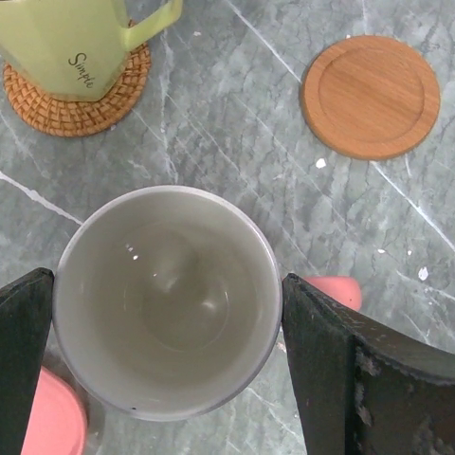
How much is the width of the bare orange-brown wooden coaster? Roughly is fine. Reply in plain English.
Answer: Approximately 4 inches.
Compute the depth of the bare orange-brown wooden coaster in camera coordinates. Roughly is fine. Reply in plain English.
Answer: I'd say 11 inches.
